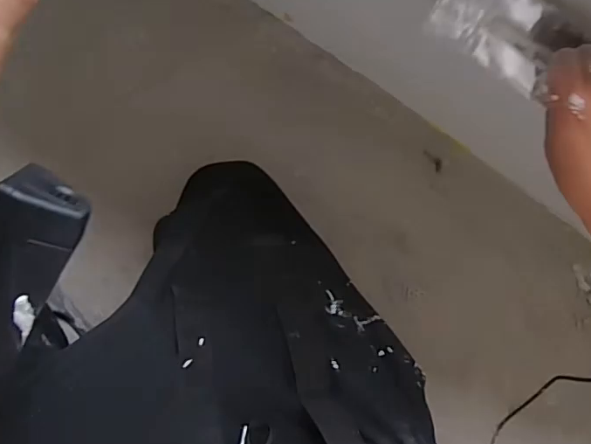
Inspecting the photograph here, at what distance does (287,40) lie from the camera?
68.9cm

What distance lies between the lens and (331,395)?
17.01 inches

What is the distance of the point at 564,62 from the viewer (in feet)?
1.137

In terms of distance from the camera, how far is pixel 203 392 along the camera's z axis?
0.372 meters
